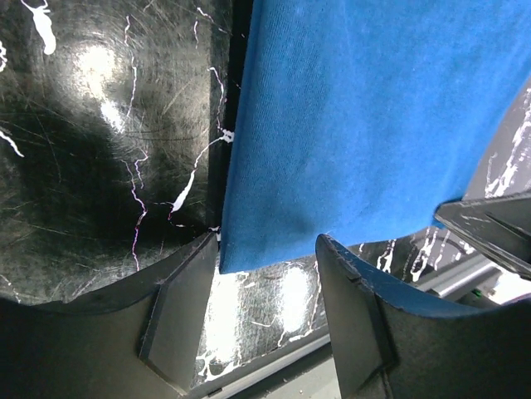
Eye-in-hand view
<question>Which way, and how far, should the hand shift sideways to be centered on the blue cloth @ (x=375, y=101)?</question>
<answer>From here, 6.0 centimeters to the right.</answer>
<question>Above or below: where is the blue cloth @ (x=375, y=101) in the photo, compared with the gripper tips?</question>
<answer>In the photo, the blue cloth @ (x=375, y=101) is above the gripper tips.</answer>
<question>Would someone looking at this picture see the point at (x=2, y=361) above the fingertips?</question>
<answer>No.</answer>
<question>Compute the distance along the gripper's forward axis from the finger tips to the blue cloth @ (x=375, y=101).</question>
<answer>I'd say 7.2 centimeters.</answer>
